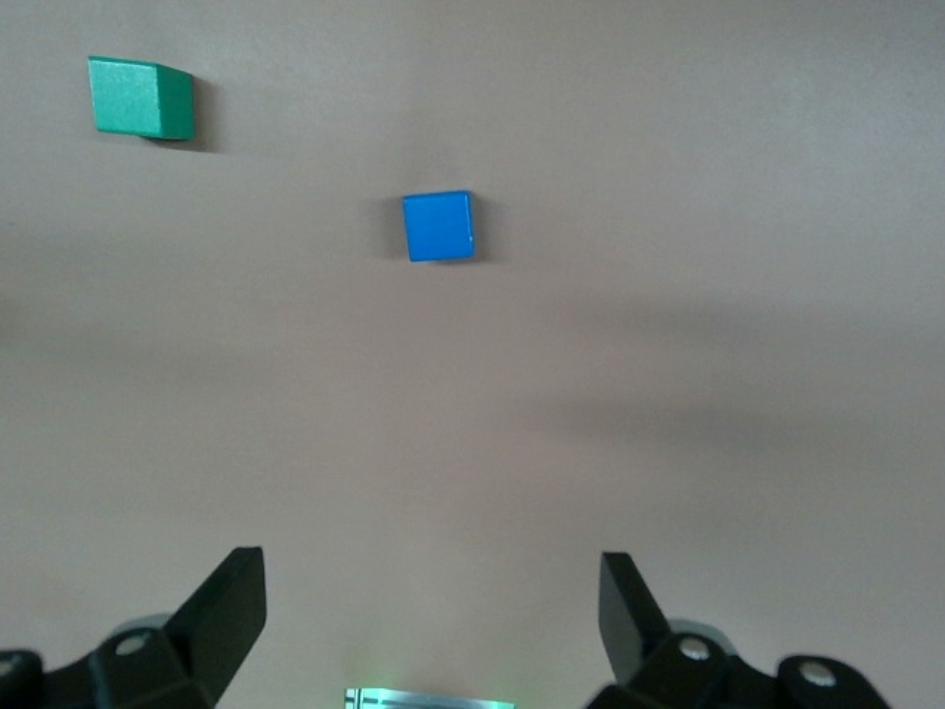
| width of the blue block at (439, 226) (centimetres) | 5 |
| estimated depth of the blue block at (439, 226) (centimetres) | 43 |
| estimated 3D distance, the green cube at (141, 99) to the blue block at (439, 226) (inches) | 9 |
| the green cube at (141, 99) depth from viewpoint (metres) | 0.40 |
